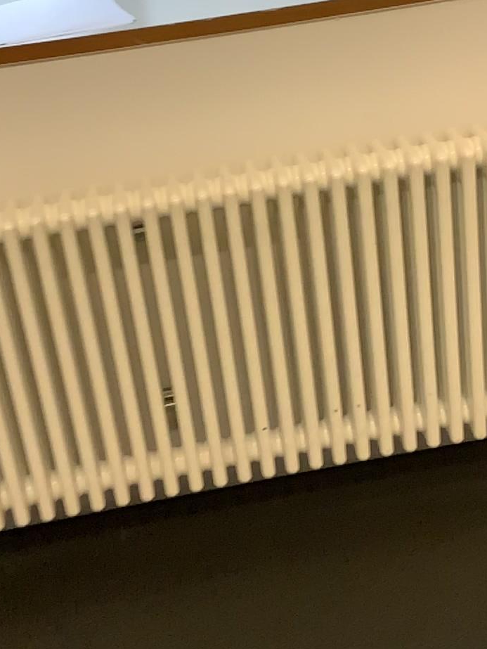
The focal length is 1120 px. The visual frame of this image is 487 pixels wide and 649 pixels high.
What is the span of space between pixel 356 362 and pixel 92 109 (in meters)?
0.67

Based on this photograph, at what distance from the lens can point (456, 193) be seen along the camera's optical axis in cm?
192

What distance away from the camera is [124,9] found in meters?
1.99

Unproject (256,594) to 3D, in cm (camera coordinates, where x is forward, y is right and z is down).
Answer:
(204, 2, 48)

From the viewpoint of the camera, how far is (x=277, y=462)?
2.20m

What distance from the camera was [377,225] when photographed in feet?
6.39

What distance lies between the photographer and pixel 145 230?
6.23 feet

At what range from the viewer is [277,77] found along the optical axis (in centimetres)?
194

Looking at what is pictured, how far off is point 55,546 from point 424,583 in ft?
2.33

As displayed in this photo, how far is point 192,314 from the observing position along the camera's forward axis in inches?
78.8

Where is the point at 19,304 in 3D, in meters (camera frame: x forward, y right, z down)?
(1.95, -0.39, -0.04)

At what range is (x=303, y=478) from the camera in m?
2.33

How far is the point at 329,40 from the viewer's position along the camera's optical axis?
6.29 feet

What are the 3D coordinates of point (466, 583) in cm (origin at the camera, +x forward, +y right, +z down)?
(200, 39, 45)
